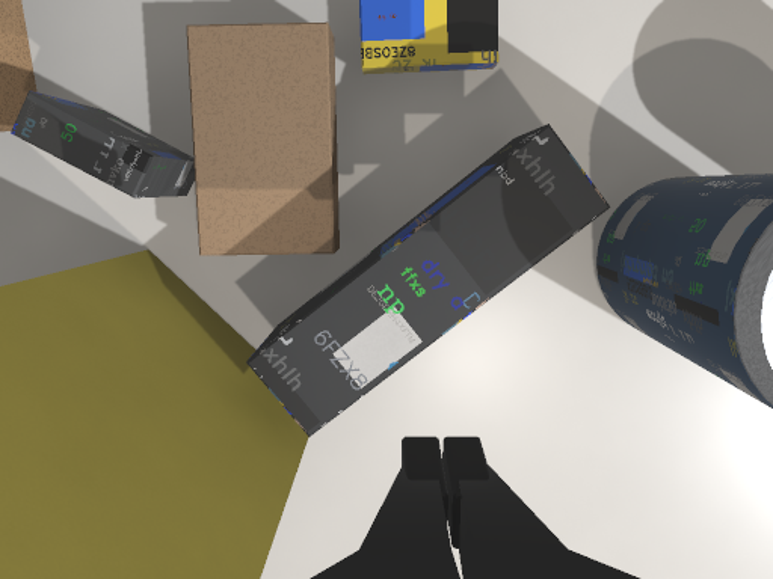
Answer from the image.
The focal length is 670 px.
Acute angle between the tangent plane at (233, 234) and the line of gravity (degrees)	90
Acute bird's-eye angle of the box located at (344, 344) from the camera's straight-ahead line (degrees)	47
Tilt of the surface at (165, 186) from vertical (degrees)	0
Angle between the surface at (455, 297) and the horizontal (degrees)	0
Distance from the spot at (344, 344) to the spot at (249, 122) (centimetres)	9.1
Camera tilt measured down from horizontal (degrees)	81
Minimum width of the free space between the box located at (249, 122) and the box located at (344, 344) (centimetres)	0.9
